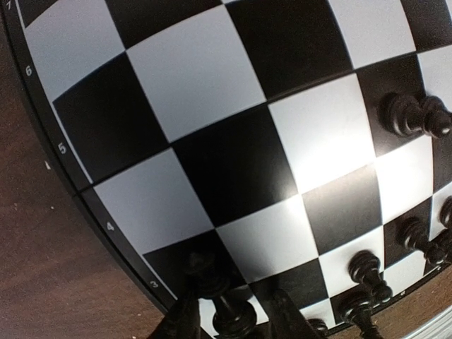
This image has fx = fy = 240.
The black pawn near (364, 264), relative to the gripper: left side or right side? The black pawn near (364, 264)? right.
